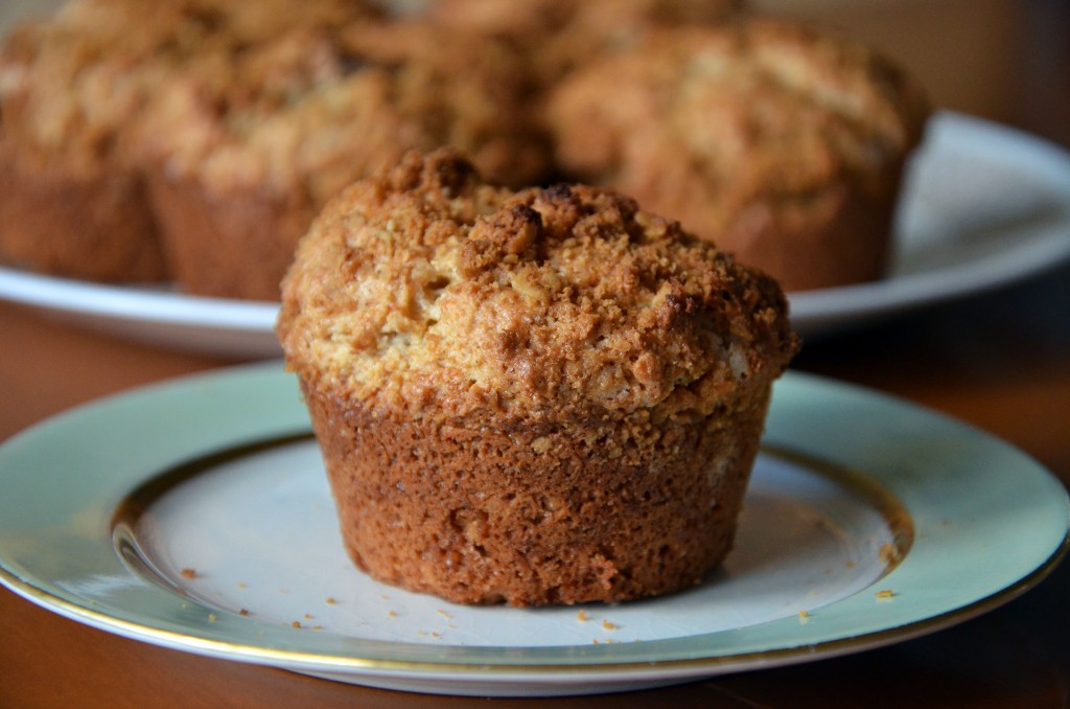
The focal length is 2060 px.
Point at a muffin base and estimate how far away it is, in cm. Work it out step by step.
Pixel: (537, 500)
Opposite edges: (335, 497), (740, 503)
Apparent size = sqrt((740 - 335)^2 + (503 - 497)^2) = 405 px
Real size: about 6.1 cm
Distance = focal length * real size / apparent size = 2060 * 6.1 / 405 = 31.0 cm
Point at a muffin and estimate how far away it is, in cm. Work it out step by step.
Pixel: (530, 386)
Opposite edges: (285, 282), (748, 476)
Apparent size = sqrt((748 - 285)^2 + (476 - 282)^2) = 502 px
Real size: about 7.4 cm
Distance = focal length * real size / apparent size = 2060 * 7.4 / 502 = 30.4 cm
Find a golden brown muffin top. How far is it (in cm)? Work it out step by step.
Pixel: (521, 304)
Opposite edges: (285, 278), (791, 335)
Apparent size = sqrt((791 - 285)^2 + (335 - 278)^2) = 509 px
Real size: about 7.4 cm
Distance = focal length * real size / apparent size = 2060 * 7.4 / 509 = 29.9 cm
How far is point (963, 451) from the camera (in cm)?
34.4
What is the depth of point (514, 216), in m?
0.302
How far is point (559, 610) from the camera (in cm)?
30.9
